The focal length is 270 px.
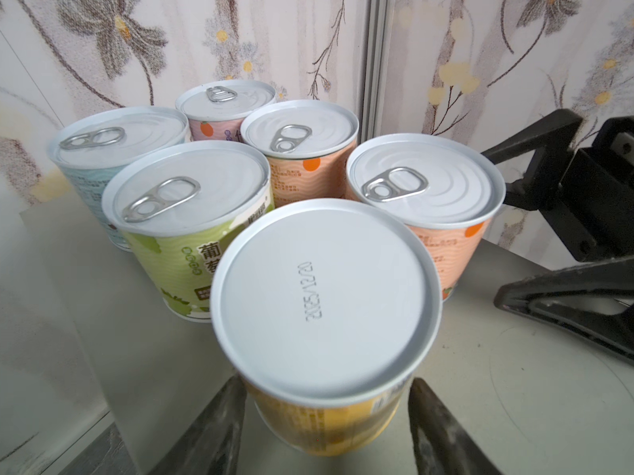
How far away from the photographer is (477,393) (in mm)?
117

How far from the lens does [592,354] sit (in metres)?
0.126

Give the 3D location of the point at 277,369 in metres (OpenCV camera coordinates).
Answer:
(-0.010, 0.032, 0.069)

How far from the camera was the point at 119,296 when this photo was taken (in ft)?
0.528

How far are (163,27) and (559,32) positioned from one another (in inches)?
24.11

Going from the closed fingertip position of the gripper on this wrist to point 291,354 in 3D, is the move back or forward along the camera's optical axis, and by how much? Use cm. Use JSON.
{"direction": "back", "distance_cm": 2.3}

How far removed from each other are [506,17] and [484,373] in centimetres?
60.9

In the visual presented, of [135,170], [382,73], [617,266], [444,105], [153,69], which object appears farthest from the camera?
[382,73]

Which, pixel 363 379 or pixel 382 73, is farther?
pixel 382 73

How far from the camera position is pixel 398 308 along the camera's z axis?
3.16 inches

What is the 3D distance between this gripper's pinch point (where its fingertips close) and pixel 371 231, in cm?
5.6

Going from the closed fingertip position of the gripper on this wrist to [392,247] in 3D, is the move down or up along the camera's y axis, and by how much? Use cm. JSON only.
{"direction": "up", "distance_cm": 4.6}

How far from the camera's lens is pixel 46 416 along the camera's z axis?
1.280ft

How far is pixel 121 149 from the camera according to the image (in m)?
0.154

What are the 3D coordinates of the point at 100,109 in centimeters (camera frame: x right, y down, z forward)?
(-24.5, -13.7, 30.9)

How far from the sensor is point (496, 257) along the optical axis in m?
0.169

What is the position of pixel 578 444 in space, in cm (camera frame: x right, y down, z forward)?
(10.5, 7.8, 10.3)

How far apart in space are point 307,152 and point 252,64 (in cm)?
37.0

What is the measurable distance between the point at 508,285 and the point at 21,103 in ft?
1.378

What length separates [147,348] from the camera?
0.139 meters

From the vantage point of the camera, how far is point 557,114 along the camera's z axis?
16.0 centimetres

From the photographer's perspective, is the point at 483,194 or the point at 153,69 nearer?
the point at 483,194

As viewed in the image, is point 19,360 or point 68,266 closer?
point 68,266

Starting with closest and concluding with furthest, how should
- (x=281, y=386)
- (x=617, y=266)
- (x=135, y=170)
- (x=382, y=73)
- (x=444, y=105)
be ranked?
1. (x=281, y=386)
2. (x=617, y=266)
3. (x=135, y=170)
4. (x=444, y=105)
5. (x=382, y=73)

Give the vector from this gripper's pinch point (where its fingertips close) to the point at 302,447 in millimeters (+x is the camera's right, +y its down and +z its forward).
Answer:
(-8, 23, 5)

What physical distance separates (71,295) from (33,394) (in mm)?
345

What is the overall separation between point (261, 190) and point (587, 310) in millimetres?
165
